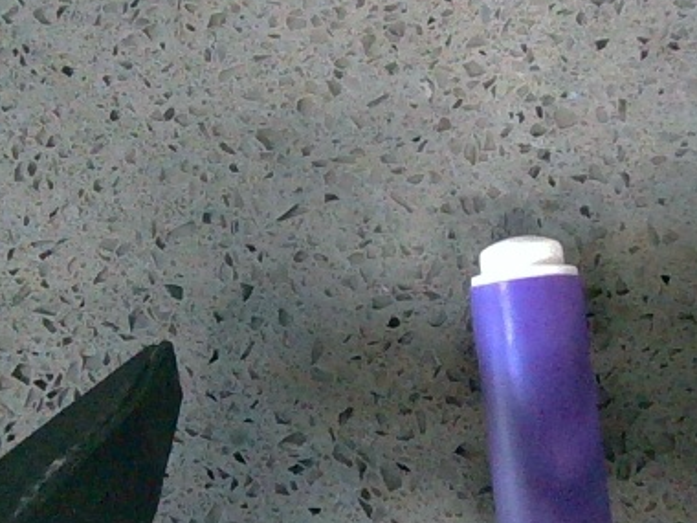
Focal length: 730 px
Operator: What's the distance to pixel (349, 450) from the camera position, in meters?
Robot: 0.108 meters.
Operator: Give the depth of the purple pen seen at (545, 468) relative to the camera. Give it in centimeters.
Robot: 9.3 centimeters.
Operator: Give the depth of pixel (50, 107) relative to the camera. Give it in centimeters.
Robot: 12.4 centimeters.
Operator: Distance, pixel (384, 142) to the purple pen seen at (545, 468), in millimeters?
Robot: 53 millimeters.
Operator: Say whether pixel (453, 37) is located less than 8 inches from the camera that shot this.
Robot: Yep.
